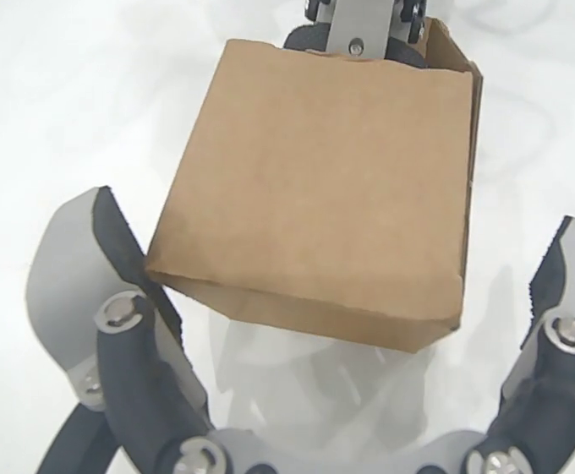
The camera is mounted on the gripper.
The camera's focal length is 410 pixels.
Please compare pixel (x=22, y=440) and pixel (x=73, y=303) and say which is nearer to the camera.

pixel (x=73, y=303)

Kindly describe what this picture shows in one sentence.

A brown cardboard box is seen above a white surface, with a grey and black mechanical gripper holding its far edge at the top and the fingers of another gripper open on either side in the foreground.

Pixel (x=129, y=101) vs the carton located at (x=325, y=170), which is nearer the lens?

the carton located at (x=325, y=170)

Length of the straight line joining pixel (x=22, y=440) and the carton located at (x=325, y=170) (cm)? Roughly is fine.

~17 cm

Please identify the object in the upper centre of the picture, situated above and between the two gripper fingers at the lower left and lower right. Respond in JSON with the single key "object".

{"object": "cardboard box"}

